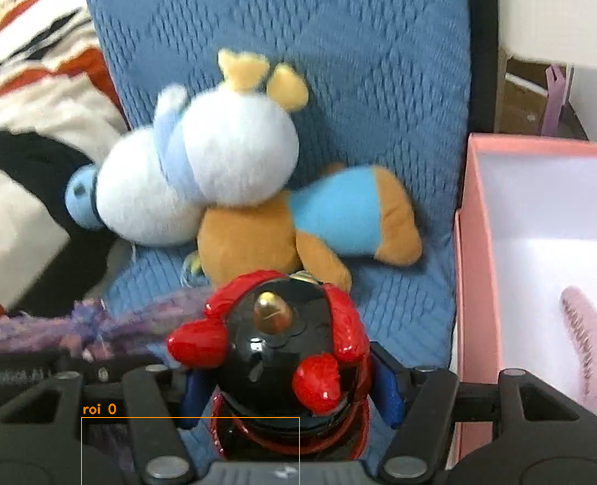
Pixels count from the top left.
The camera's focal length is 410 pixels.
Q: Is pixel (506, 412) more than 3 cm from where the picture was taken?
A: yep
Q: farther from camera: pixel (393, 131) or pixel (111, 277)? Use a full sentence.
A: Depth comparison of pixel (393, 131) and pixel (111, 277): the farther is pixel (111, 277).
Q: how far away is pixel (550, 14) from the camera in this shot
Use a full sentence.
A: From the viewpoint of this photo, pixel (550, 14) is 21.7 cm away.
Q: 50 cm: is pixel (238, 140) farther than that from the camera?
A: nope
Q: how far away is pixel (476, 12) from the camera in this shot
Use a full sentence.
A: Pixel (476, 12) lies at roughly 23.1 cm from the camera.
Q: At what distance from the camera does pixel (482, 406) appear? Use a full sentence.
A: Measured from the camera, pixel (482, 406) is 8.4 cm away.
